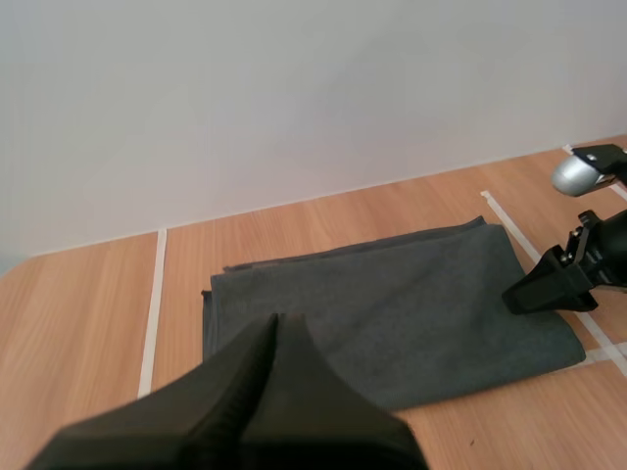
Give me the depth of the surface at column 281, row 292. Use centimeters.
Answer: 51.7 cm.
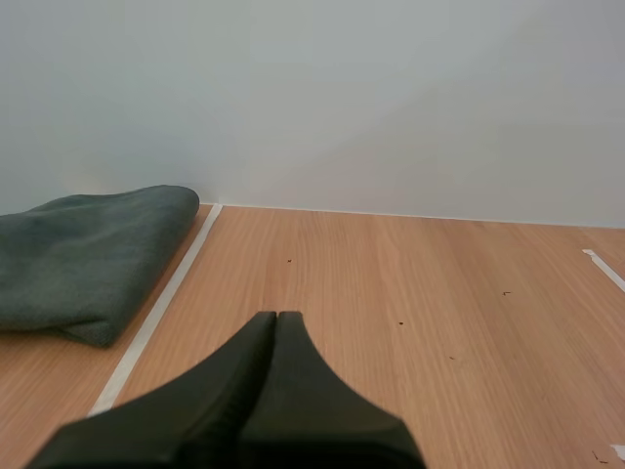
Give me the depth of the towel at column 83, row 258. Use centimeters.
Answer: 33.8 cm.
